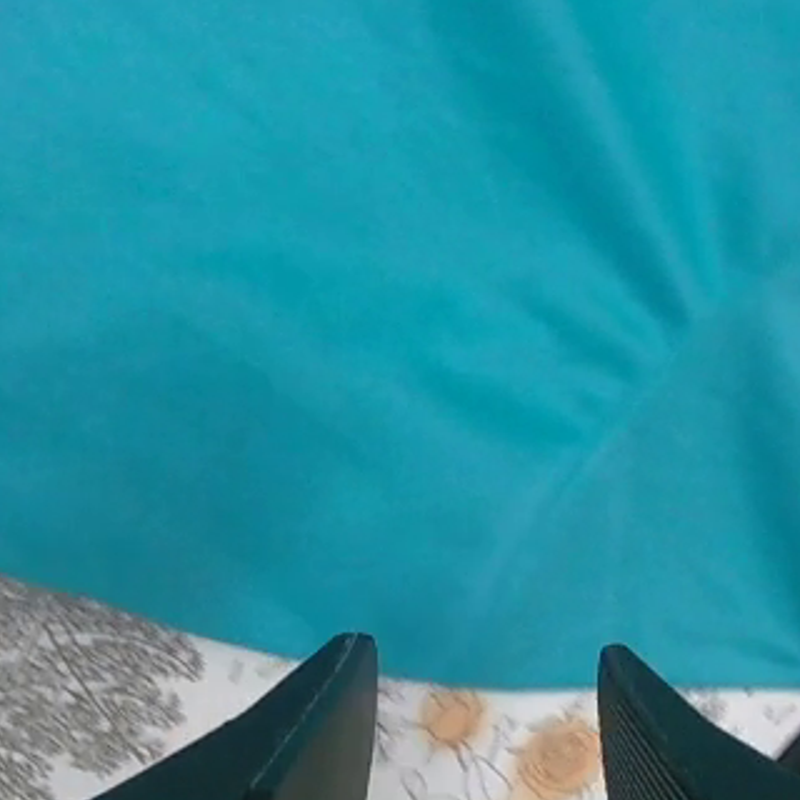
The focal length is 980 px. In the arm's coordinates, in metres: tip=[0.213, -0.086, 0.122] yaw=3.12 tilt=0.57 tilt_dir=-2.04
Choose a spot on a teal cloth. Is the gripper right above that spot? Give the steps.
Teal cloth: at (466, 296)
Going straight down, the gripper lands at: (374, 473)
Gap right in the image ≈ 0.024 m
Gap up in the image ≈ 0.042 m
Image right, in the arm's axes = (cos(yaw), sin(yaw)) = (cos(3.12), sin(3.12)) = (-1.000, 0.022)
Image up, in the arm's axes = (-sin(yaw), cos(yaw)) = (-0.022, -1.000)
Move = gap right × image right + gap up × image up = 0.024 × (-1.000, 0.022) + 0.042 × (-0.022, -1.000) = (-0.025, -0.041) m
Target = tip + move = (0.213, -0.086) + (-0.025, -0.041) = (0.188, -0.127) m
Length of the move = √((-0.025)² + (-0.041)²) = 0.048 m
Lined up (within 0.02 m)? 0.048 ≥ 0.02, so no
